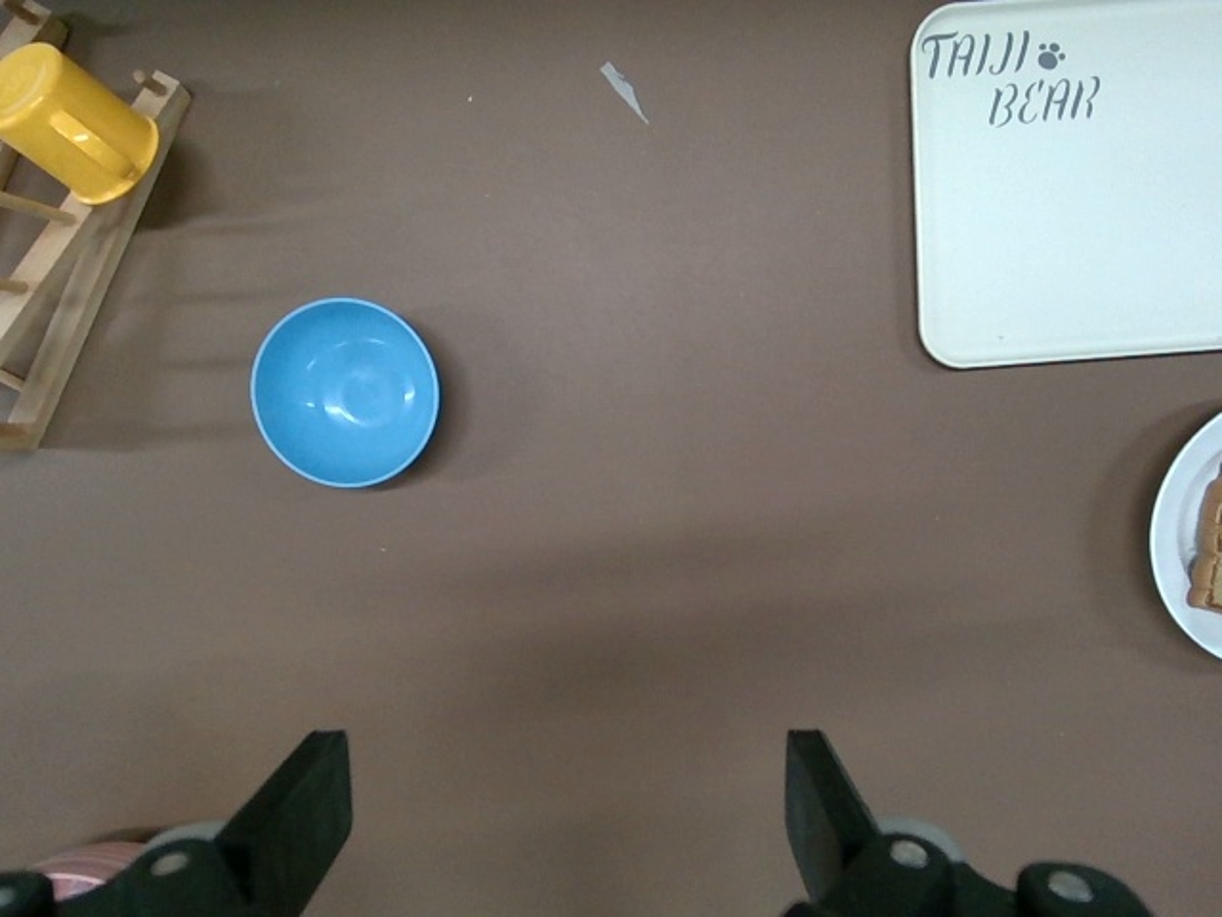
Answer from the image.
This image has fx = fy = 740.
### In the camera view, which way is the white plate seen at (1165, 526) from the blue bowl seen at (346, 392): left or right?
Right

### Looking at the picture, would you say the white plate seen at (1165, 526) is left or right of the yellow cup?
Right

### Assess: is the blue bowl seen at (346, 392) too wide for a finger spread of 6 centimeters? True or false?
True

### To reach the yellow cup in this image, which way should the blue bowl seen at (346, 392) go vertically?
Up

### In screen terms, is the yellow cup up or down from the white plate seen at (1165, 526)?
Up

